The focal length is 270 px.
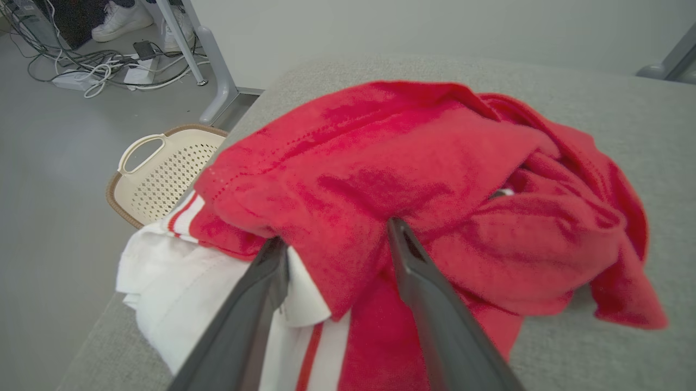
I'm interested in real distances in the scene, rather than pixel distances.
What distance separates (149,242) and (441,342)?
145mm

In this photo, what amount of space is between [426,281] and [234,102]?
900mm

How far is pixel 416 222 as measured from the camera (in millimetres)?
106

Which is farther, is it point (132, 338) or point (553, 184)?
point (132, 338)

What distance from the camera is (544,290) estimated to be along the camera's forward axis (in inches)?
3.92

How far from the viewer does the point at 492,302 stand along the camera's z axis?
0.347ft

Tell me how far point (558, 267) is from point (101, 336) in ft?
0.766

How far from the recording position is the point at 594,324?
0.113 m

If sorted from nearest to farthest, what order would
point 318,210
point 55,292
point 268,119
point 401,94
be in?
point 318,210
point 401,94
point 268,119
point 55,292

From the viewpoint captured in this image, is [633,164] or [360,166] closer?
[360,166]

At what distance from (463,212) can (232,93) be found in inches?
33.78

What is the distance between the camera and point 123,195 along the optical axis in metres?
0.522

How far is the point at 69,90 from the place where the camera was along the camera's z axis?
1053mm

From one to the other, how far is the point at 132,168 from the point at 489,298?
720mm

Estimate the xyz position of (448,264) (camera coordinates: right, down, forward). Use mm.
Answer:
(41, 23, 107)

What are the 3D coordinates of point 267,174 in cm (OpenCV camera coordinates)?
(-3.2, -1.4, 10.8)

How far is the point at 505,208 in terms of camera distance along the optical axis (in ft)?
0.344

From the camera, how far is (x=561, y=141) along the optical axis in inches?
4.84

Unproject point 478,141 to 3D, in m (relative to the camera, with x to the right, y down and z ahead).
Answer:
(0.054, -0.028, 0.109)

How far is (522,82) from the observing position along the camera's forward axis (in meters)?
0.228

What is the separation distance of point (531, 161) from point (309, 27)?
61.7 centimetres

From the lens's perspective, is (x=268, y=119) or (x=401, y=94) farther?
(x=268, y=119)

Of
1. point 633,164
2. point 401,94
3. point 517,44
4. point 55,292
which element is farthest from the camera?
point 55,292
